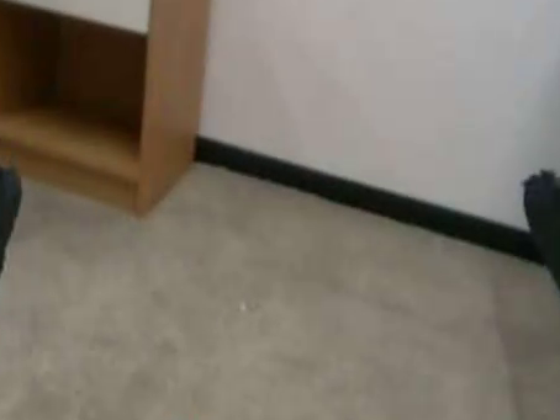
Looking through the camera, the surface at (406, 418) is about 33.6 in away.
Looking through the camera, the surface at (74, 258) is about 39.3 in away.
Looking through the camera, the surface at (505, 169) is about 52.0 in away.
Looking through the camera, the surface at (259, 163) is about 56.1 in away.
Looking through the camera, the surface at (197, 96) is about 55.0 in away.
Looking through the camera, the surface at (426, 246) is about 51.4 in away.
